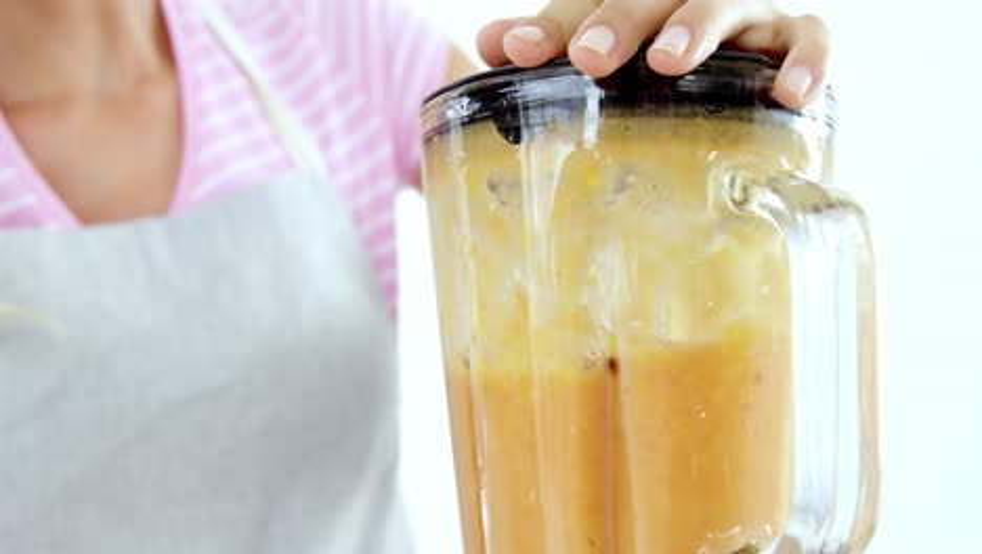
[request] So is pixel (775, 139) further from the camera than 20 inches, would you say?
[reply] Yes
[request] Would you say the black lid at (613, 91) lies more than 55 inches from where the camera is?
[reply] No
[request] What's the distance from my viewpoint to pixel (523, 320)?
[reply] Pixel (523, 320) sits 26.2 inches from the camera.
[request] Quick one: depth of pixel (693, 361)?
[reply] Looking through the camera, pixel (693, 361) is about 25.3 inches away.
[request] What's the depth of pixel (712, 240) in this frame?
[reply] Pixel (712, 240) has a depth from the camera of 25.3 inches.
